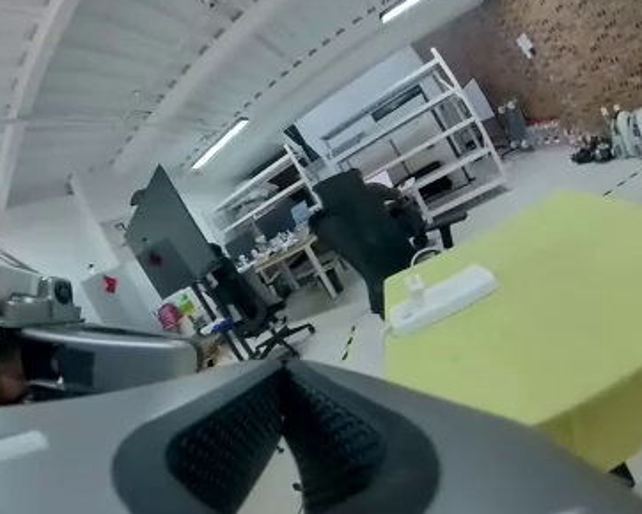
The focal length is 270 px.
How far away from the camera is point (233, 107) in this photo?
3398mm

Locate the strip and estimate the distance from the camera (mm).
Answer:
[442,293], 532 mm

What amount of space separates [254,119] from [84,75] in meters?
2.803

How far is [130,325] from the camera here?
2.125 m

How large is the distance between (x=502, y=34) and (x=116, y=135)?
5414mm

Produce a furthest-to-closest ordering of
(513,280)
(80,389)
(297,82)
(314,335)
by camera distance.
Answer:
(297,82)
(314,335)
(513,280)
(80,389)

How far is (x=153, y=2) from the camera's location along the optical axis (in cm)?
120.0

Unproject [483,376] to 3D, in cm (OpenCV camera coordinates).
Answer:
(22.6, 16.8, 33.7)

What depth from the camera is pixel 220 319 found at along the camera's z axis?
1972mm

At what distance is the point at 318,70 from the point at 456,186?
290.2 cm

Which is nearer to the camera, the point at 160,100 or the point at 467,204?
the point at 160,100

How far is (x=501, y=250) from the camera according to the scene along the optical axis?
23.40 inches

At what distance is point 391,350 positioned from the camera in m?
0.508

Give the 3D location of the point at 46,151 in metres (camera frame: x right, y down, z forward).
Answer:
(-2.755, -1.017, 1.755)

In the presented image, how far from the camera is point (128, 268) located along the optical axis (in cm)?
263.0

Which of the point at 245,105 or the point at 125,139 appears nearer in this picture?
the point at 125,139

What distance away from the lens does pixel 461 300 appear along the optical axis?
19.32 inches

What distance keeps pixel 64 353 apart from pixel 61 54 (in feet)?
8.007
